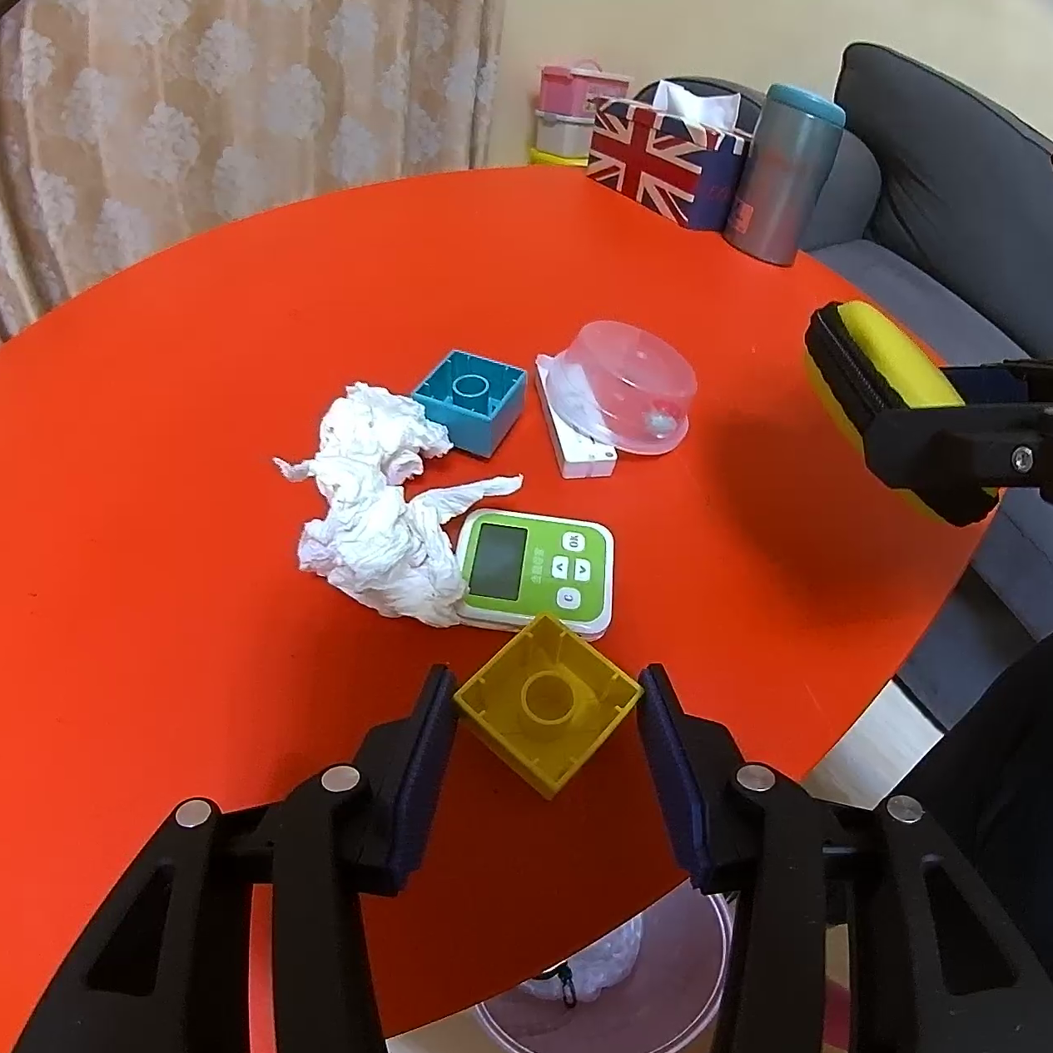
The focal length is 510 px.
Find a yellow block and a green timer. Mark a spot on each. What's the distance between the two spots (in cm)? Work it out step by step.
Yellow block: at (548, 717), depth ≈ 11.2 cm
Green timer: at (538, 575), depth ≈ 15.0 cm
Gap across the image ≈ 3.1 cm
Depth gap = 15.0 - 11.2 = 3.8 cm
Straight-line distance = √(gap across the image² + depth gap²) = √(3.1² + 3.8²) = 4.9 cm
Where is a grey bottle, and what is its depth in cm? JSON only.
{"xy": [783, 176], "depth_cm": 28.1}
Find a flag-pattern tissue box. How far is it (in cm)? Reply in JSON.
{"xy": [654, 163], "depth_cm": 34.3}
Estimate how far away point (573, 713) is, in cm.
11.3
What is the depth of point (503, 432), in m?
0.180
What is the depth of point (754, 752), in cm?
13.2
